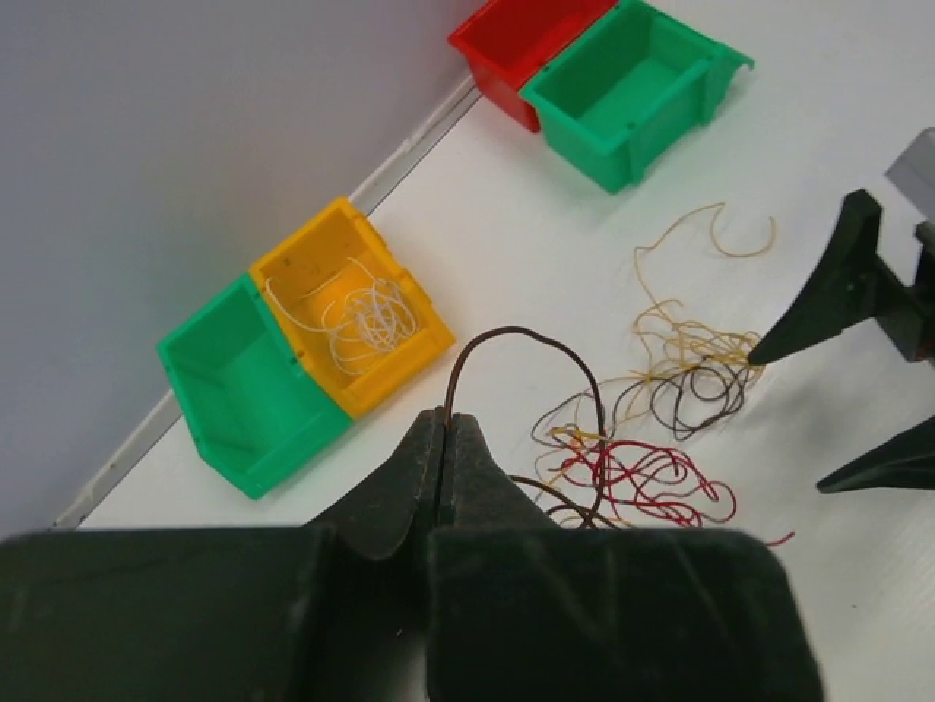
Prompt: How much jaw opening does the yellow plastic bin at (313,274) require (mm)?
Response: 119 millimeters

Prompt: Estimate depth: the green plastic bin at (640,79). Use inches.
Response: 23.1 inches

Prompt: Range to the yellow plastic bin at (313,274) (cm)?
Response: 60.0 centimeters

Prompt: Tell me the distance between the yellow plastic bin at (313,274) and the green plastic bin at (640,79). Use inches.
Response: 15.6 inches

